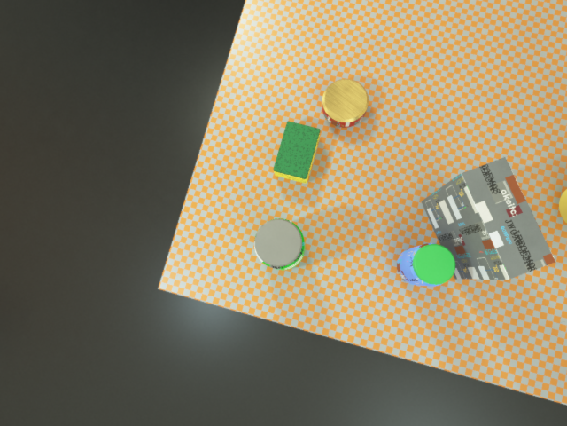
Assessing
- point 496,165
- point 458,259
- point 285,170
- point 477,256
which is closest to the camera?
point 496,165

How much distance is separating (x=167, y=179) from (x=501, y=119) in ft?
3.59

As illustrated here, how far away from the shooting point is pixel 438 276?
0.61 metres

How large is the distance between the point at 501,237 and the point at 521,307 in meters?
0.25

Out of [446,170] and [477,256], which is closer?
[477,256]

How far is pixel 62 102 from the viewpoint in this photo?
155.8cm

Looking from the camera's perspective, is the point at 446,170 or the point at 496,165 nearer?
the point at 496,165

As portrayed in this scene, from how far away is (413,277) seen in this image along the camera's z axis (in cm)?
63.5

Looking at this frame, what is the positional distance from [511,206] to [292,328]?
3.146 feet

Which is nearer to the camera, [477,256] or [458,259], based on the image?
[477,256]

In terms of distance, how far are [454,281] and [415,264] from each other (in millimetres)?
159

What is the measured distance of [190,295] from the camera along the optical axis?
75.0 cm

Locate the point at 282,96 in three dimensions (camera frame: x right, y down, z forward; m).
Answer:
(-0.003, -0.227, 0.798)

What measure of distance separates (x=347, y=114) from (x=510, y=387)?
543 mm

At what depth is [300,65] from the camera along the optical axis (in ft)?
2.64

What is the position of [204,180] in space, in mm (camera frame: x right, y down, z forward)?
(-151, -62, 782)

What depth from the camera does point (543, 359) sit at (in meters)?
0.69

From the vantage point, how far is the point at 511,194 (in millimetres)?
541

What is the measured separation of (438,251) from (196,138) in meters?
1.09

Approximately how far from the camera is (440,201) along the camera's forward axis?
65.5 cm

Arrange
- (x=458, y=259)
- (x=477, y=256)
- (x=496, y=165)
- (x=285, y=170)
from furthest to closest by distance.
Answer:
1. (x=285, y=170)
2. (x=458, y=259)
3. (x=477, y=256)
4. (x=496, y=165)

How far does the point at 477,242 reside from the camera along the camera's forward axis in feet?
1.89

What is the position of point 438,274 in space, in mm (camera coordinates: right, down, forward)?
(228, 91, 606)
